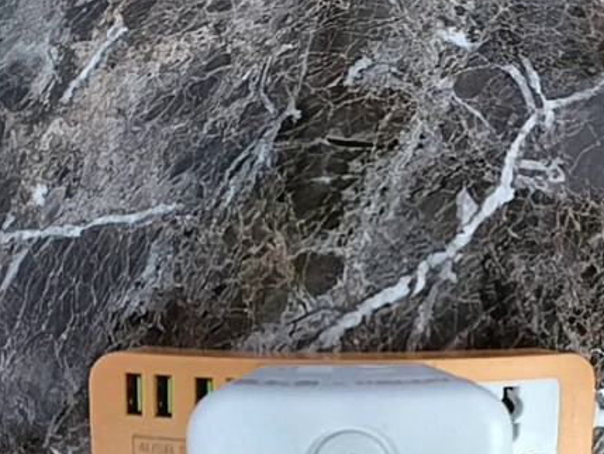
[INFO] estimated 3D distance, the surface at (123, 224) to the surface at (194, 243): 3.0 cm
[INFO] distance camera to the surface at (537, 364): 13.0 cm
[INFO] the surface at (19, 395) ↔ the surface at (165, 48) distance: 15.1 cm
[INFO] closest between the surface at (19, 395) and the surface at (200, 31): the surface at (19, 395)
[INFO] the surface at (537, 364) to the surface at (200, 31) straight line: 17.8 cm
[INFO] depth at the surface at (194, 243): 17.1 cm
